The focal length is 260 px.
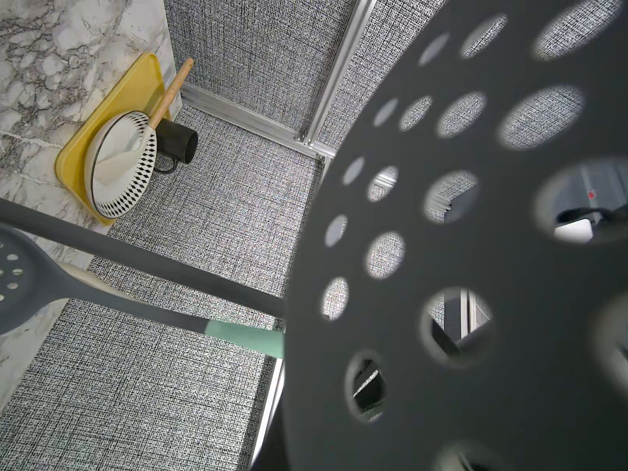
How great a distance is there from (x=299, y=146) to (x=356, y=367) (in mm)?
857

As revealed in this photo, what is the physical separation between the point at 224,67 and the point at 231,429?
84.5 cm

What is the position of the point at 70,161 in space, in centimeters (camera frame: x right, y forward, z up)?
(-39.9, 42.9, 11.3)

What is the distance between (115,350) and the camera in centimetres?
57.1

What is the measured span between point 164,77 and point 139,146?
0.639 ft

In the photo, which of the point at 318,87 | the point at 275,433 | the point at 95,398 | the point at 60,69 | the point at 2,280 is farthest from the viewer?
the point at 318,87

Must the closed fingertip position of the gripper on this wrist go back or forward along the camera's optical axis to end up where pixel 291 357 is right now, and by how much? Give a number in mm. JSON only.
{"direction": "back", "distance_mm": 17}

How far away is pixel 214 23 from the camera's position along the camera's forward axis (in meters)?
0.621

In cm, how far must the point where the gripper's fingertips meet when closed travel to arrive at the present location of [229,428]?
63.4

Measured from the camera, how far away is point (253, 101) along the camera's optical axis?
79.1cm

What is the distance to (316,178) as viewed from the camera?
88.4cm

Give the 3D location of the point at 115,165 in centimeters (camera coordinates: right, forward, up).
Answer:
(-40.4, 53.4, 13.3)

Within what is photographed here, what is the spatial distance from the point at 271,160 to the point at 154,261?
0.651 metres

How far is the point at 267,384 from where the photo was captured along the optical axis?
0.644 metres

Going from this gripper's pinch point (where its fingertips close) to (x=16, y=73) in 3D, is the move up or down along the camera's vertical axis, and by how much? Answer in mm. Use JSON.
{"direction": "up", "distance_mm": 231}

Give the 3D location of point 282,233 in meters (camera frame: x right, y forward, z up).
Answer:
(-0.095, 0.788, 0.006)

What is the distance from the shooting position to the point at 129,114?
49.8 centimetres

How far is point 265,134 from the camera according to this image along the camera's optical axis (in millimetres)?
850

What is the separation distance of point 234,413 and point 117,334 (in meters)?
0.304

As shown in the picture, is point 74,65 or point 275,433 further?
point 74,65

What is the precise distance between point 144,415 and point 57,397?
0.523 ft

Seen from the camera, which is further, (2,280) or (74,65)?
(74,65)

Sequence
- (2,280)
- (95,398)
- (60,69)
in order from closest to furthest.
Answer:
(2,280)
(60,69)
(95,398)

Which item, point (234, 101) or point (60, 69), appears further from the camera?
point (234, 101)

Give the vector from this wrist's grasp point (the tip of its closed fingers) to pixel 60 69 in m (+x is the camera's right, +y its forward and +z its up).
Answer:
(-0.361, 0.272, 0.268)

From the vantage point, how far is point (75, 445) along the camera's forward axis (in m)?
0.506

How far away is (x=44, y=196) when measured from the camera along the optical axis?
41.4cm
